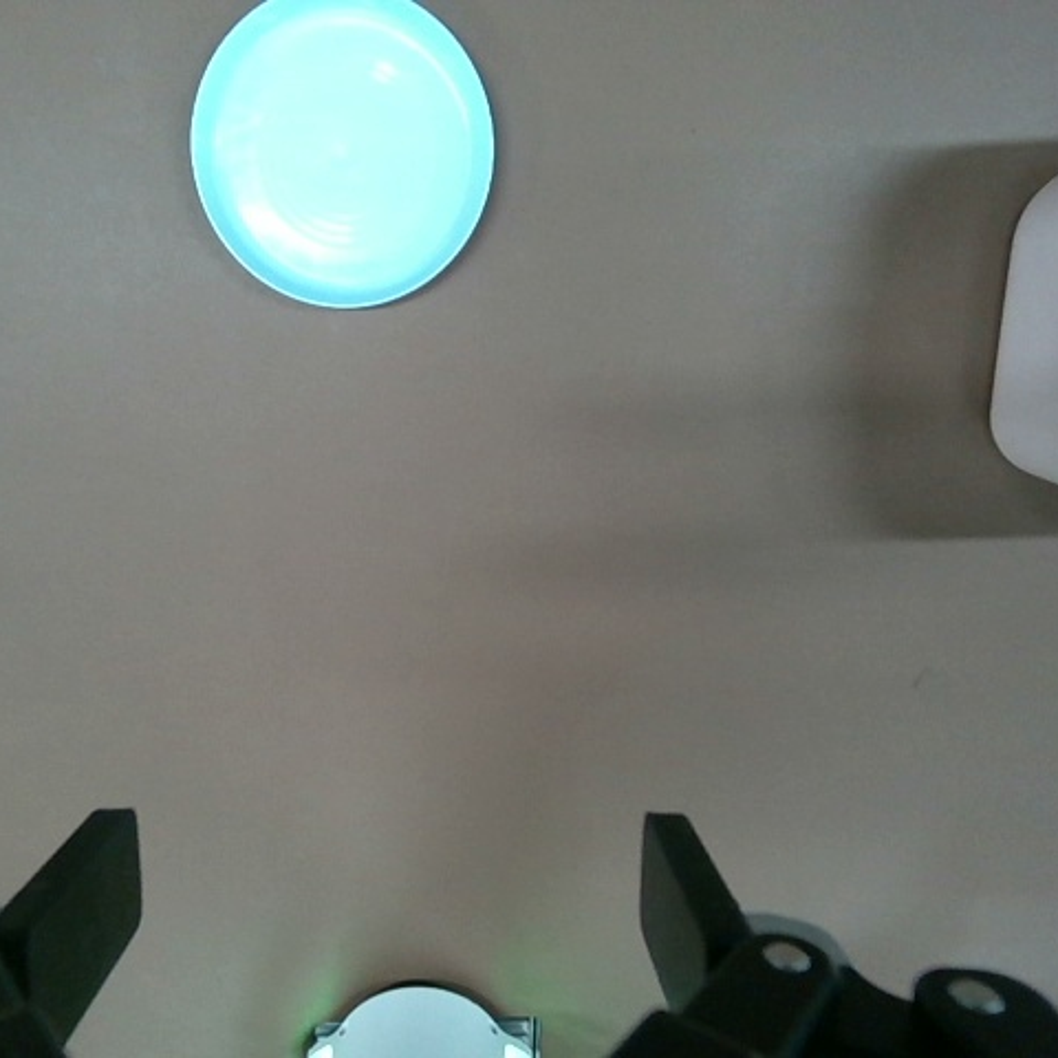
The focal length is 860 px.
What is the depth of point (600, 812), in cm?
66.1
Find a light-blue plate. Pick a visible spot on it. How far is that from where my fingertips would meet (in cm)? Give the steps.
Where the fingertips would meet: pixel (389, 861), depth ≈ 16.4 cm
Light-blue plate: pixel (340, 120), depth ≈ 53.0 cm
Ahead = object depth − fingertip depth = 53.0 − 16.4 = 36.6 cm
Right of the fingertips ≈ -5.4 cm
Down from the fingertips ≈ -32.3 cm
Total distance = √(ahead² + right² + down²) = √(36.6² + (-5.4)² + (-32.3)²) = 49.1 cm
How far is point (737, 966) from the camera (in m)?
0.105
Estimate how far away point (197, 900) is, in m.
0.683
